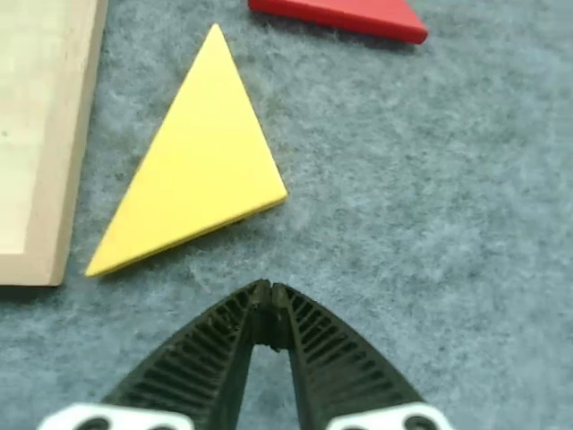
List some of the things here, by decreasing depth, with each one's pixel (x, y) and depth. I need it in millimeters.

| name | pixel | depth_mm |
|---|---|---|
| wooden tray | [50, 49] | 145 |
| yellow triangle block | [209, 165] | 135 |

